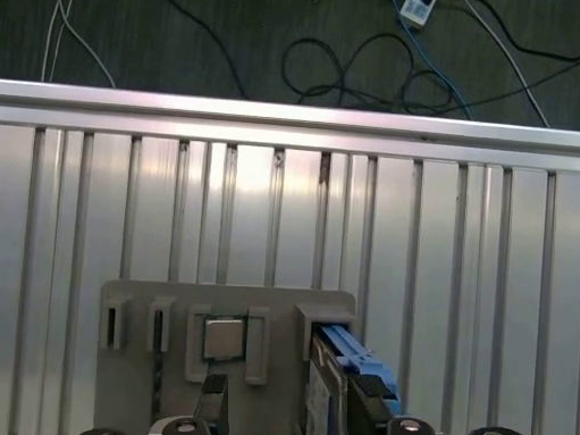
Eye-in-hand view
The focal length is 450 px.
**Question:** The surface at (254,241) or the surface at (316,30), which one's closer? Format: JSON
**Answer:** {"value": "surface at (254,241)"}

**Question:** Which of the surface at (272,248) and the surface at (443,42) is at the greater distance from the camera? Format: JSON
**Answer:** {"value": "surface at (443,42)"}

**Question:** Depth to the surface at (465,11), please. (Unit: meters) No need to be exact. Format: JSON
**Answer:** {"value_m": 1.3}

**Question:** I want to know how far the surface at (254,241) is from the surface at (443,42). (Unit: meters) No need to be exact. Format: JSON
**Answer:** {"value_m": 1.1}

**Question:** What's the range from the camera to the surface at (110,172)? (Unit: meters) No need to be exact. Format: JSON
**Answer:** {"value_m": 0.4}

**Question:** Estimate the true distance between the surface at (465,11) and the surface at (110,172). (Unit: meters) No need to be exact. Format: JSON
**Answer:** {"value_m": 1.3}

**Question:** So how far away from us is the surface at (578,97) in this picture? (Unit: meters) No need to be exact. Format: JSON
**Answer:** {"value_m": 1.3}

